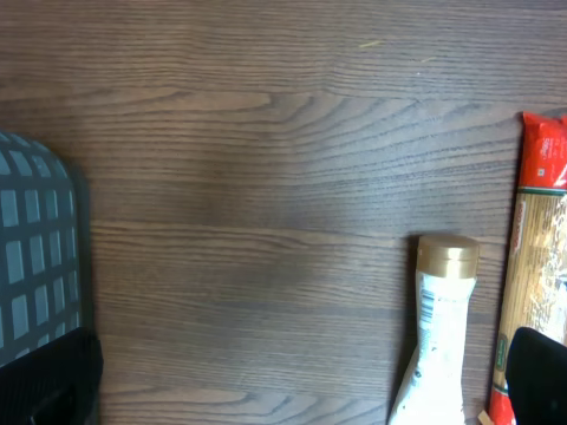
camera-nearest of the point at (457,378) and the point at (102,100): The point at (457,378)
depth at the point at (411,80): 0.344 meters
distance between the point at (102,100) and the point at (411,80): 0.290 meters
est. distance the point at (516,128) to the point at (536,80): 0.045 meters
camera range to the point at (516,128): 0.339 meters
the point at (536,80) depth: 0.335 meters
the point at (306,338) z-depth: 0.370 meters
